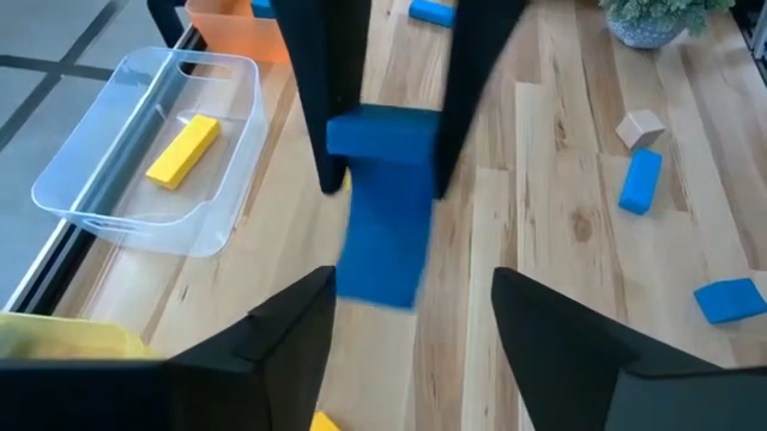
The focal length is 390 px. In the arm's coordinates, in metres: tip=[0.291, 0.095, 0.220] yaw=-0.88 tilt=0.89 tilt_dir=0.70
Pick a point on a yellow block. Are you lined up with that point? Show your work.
Yellow block: at (171, 167)
Where the gripper would land, going straight down: (402, 394)
Offset right in the picture ≈ -0.234 m
Offset up in the picture ≈ 0.211 m
Picture right, in the arm's axes = (cos(yaw), sin(yaw)) = (cos(-0.88), sin(-0.88)) = (0.637, -0.771)
Picture up, in the arm's axes = (-sin(yaw), cos(yaw)) = (0.771, 0.637)
Move = offset right × picture right + offset up × picture up = -0.234 × (0.637, -0.771) + 0.211 × (0.771, 0.637) = (0.014, 0.315) m
New position = tip + move = (0.291, 0.095) + (0.014, 0.315) = (0.305, 0.410) m
Distance to move = √(0.014² + 0.315²) = 0.315 m
Lined up (within 0.02 m)? 0.315 ≥ 0.02, so no
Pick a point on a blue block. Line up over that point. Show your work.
Blue block: at (642, 175)
Where the gripper would land, going straight down: (402, 394)
Offset right in the picture ≈ 0.256 m
Offset up in the picture ≈ 0.208 m
Picture right, in the arm's axes = (cos(yaw), sin(yaw)) = (cos(-0.88), sin(-0.88)) = (0.637, -0.771)
Picture up, in the arm's axes = (-sin(yaw), cos(yaw)) = (0.771, 0.637)
Move = offset right × picture right + offset up × picture up = 0.256 × (0.637, -0.771) + 0.208 × (0.771, 0.637) = (0.323, -0.065) m
New position = tip + move = (0.291, 0.095) + (0.323, -0.065) = (0.614, 0.030) m
Distance to move = √(0.323² + (-0.065)²) = 0.329 m
Lined up to begin with (within 0.02 m)? 0.329 ≥ 0.02, so no
